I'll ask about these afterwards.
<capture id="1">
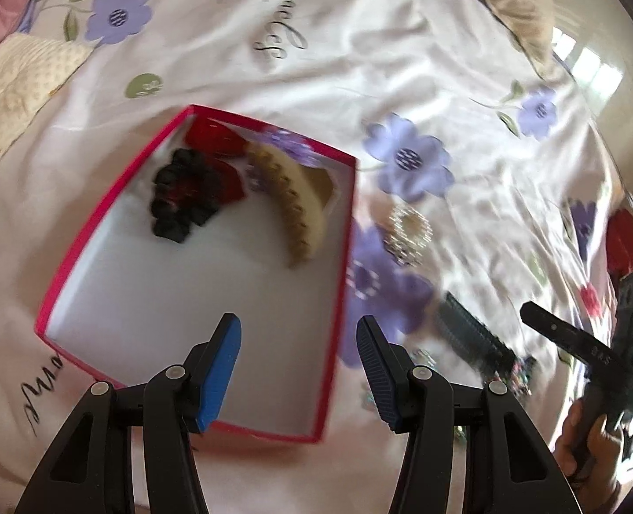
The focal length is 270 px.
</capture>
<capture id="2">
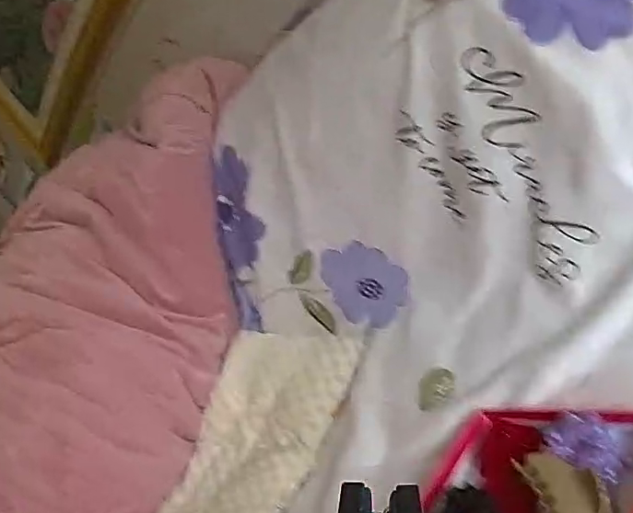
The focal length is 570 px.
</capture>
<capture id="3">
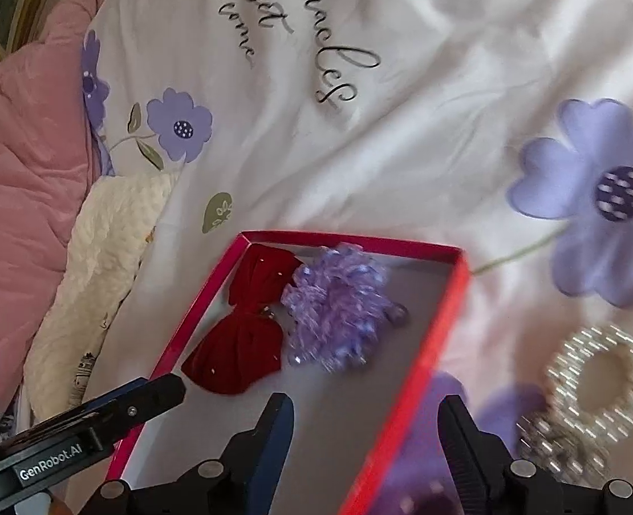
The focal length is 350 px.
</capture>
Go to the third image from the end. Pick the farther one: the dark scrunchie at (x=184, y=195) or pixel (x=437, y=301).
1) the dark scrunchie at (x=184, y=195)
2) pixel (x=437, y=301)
2
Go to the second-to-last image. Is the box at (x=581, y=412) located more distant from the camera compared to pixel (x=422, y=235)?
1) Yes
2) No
2
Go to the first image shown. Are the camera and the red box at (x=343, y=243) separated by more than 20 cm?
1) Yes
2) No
1
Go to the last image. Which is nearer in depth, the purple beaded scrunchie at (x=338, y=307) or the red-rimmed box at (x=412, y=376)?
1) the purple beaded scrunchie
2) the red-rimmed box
2
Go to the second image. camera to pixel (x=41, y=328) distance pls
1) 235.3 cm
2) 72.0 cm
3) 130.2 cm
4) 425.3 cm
2
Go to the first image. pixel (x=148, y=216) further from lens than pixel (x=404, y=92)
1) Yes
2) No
2
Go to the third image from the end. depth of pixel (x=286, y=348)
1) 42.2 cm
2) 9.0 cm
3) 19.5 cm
3
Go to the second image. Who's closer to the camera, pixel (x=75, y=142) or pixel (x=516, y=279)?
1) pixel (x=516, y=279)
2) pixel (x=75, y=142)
1
